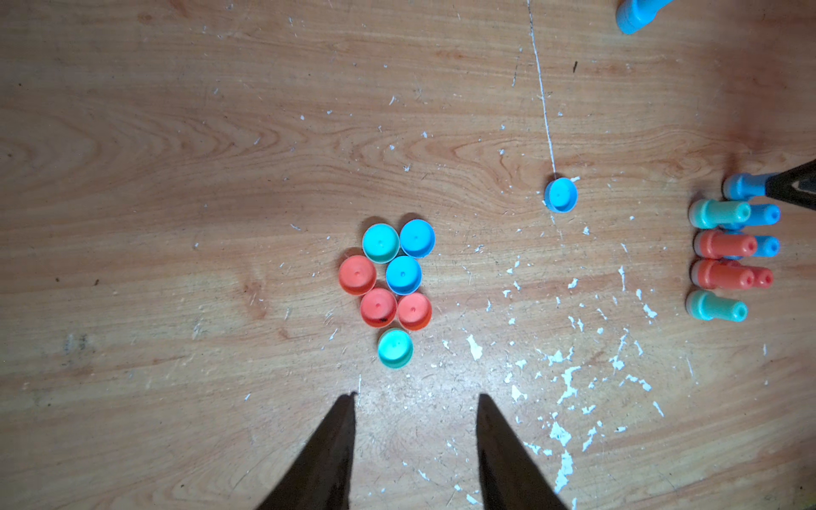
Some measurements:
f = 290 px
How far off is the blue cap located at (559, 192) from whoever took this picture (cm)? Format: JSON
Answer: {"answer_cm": 23.9}
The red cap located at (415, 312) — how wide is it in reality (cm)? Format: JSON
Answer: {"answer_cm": 2.6}
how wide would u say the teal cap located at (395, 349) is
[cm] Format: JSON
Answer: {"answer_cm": 2.6}
